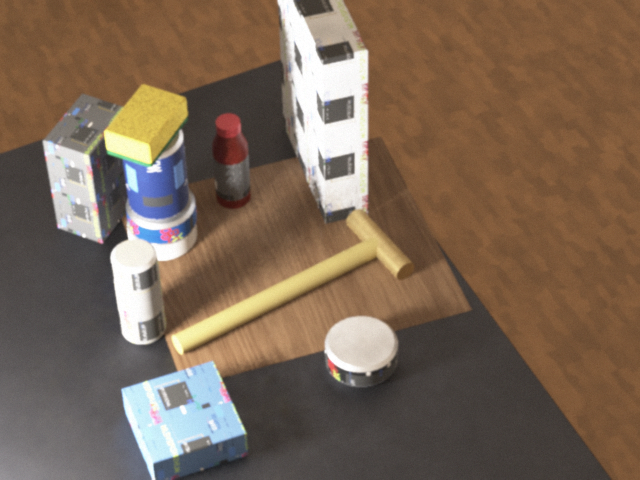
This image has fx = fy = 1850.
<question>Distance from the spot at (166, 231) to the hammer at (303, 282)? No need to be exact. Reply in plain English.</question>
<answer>My estimate is 0.2 metres.</answer>
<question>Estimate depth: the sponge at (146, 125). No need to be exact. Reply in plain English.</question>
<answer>Depth: 2.1 metres.</answer>
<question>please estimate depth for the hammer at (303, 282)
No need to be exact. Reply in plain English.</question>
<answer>Roughly 2.2 metres from the viewpoint.</answer>
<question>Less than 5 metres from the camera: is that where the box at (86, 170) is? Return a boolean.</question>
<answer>true</answer>
